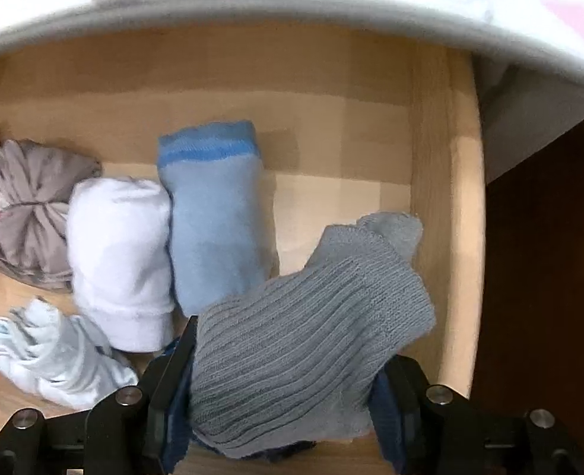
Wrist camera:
<question>What is the true 3D distance from pixel (110, 404) to pixel (294, 130), in centimetres? No need to be exact. Don't use digits.</question>
<answer>Twenty-six centimetres.</answer>
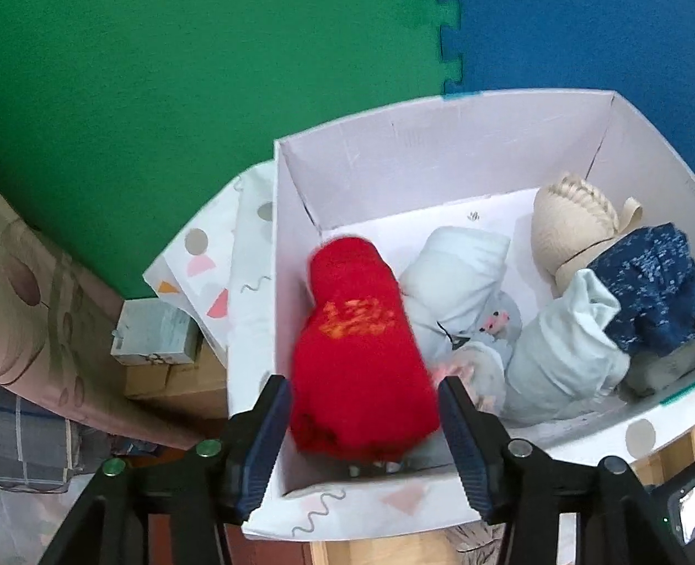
<question>What is the true 3D distance from pixel (97, 309) to pixel (141, 84), in centimetres? No need to be exact. Don't use digits.</question>
<answer>Forty-two centimetres.</answer>
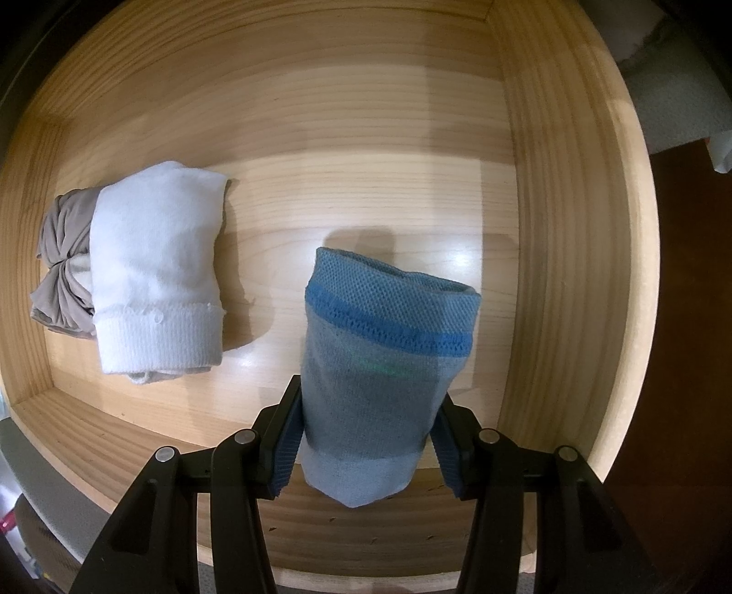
<question>What is the true 3D distance from pixel (505, 111) to pixel (407, 461), in centimetres? No need to be exact. Don't use digits.</question>
<answer>Eighteen centimetres.</answer>
